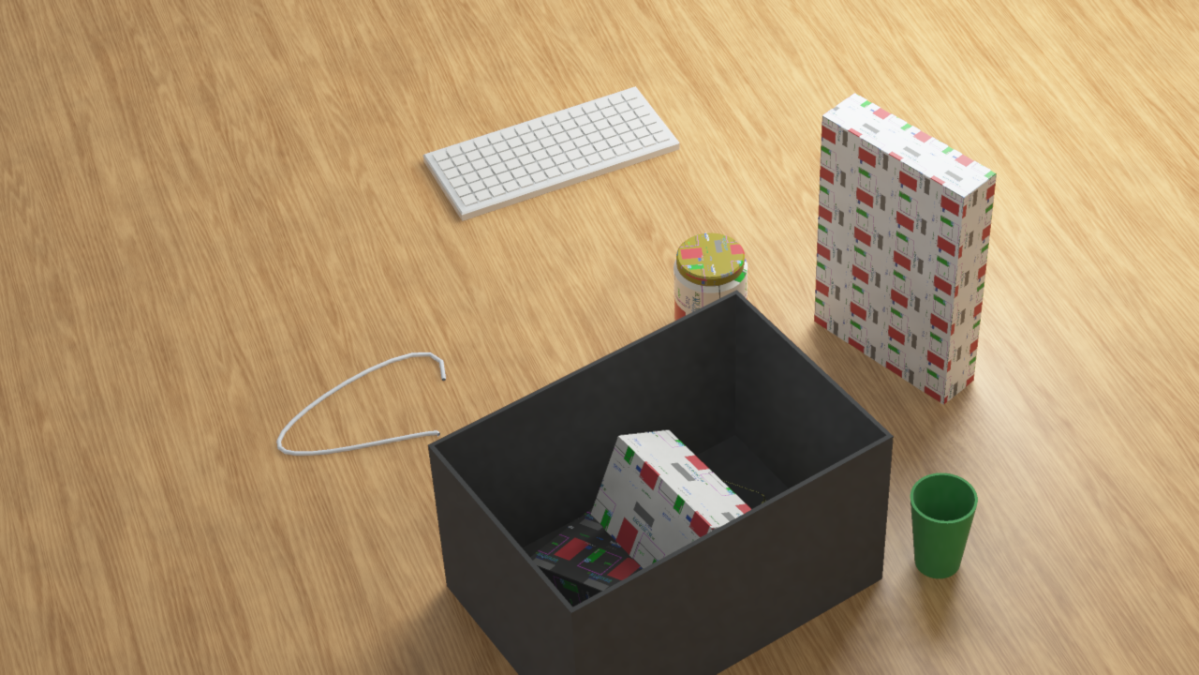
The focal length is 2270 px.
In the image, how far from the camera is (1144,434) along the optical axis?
8.272ft

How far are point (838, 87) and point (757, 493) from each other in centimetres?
73.0

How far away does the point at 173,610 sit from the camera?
239.5 centimetres

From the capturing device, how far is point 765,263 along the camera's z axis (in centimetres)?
274.4

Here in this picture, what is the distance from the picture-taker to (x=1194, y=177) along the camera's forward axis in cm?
282.6

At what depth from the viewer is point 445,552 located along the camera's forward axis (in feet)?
7.730

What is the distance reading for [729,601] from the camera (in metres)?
2.240

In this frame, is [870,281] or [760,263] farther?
[760,263]

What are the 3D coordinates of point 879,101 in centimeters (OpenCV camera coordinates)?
(36.4, -30.7, 295.7)

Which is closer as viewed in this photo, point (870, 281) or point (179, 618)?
point (179, 618)

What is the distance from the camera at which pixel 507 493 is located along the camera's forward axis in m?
2.363

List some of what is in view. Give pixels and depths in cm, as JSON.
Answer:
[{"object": "cup", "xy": [941, 522], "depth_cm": 230.9}]

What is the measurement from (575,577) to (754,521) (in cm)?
23.1

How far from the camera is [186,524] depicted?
8.138ft

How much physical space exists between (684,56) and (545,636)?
3.587 feet

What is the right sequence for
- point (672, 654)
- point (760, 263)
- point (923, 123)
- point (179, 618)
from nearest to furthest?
point (672, 654) → point (179, 618) → point (760, 263) → point (923, 123)

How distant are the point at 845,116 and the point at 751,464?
39.5cm

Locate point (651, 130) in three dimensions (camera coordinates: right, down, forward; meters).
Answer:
(0.067, -0.264, 2.905)
